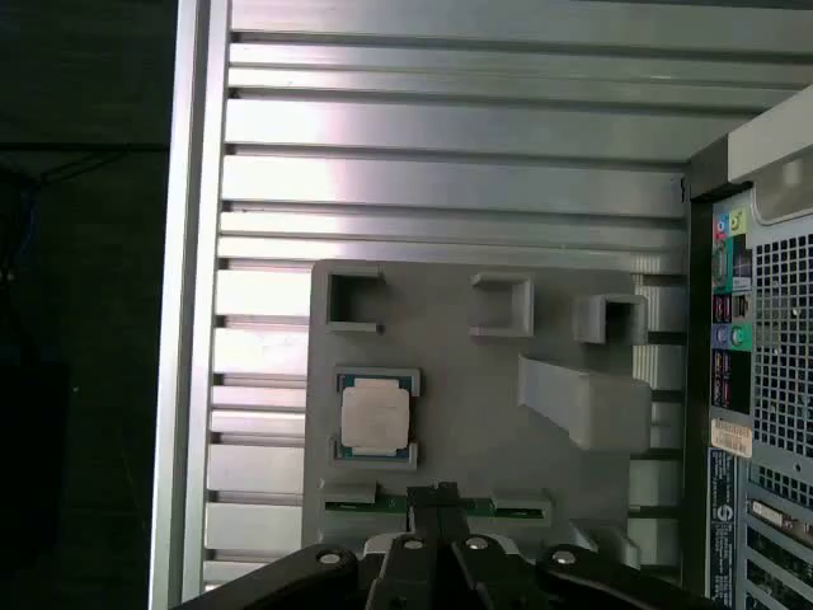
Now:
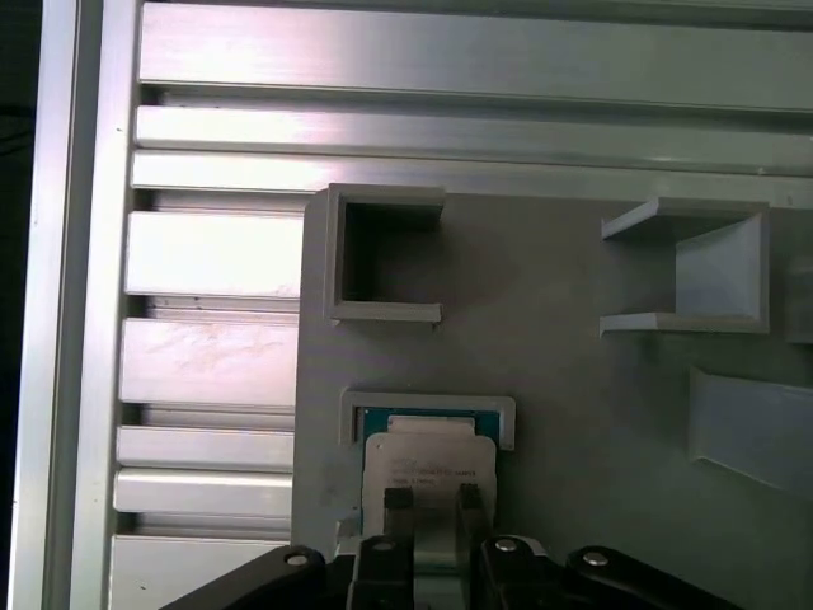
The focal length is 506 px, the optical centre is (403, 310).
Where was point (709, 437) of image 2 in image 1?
[524, 391]
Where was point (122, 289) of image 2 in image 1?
[213, 312]
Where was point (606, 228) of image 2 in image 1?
[471, 279]
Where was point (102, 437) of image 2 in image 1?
[203, 394]
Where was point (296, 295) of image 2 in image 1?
[307, 316]
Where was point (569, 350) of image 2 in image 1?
[452, 344]
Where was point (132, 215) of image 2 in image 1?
[218, 272]
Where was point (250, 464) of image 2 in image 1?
[282, 406]
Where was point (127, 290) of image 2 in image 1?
[216, 313]
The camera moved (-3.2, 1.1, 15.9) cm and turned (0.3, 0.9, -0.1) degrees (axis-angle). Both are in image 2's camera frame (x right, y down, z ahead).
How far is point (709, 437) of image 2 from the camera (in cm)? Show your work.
Match in image 1: (524, 391)
Lens distortion: small
Without the rotation = (524, 391) rotated by (-0.3, -0.9, 0.1) degrees = (516, 394)
Disparity in x = 516 - 709 = -193 px
Pixels from centre = 516 - 403 = 113 px
Depth = (focal length * move right - pixels from centre * move ahead) / disparity = (506 * (-3.2) - 113 * 15.9) / (-193) = (-1619.2 - 1796.7) / (-193) = -3415.9 / (-193) = 17.7 cm
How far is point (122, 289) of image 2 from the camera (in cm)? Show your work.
Match in image 1: (213, 312)
Lens distortion: small
Without the rotation = (213, 312) rotated by (-0.3, -0.9, 0.1) degrees = (204, 314)
Disparity in x = 204 - 122 = 82 px
Pixels from centre = 204 - 403 = -199 px
Depth = (focal length * move right - pixels from centre * move ahead) / disparity = (506 * (-3.2) - (-199) * 15.9) / 82 = (-1619.2 - (-3164.1)) / 82 = 1544.9 / 82 = 18.8 cm
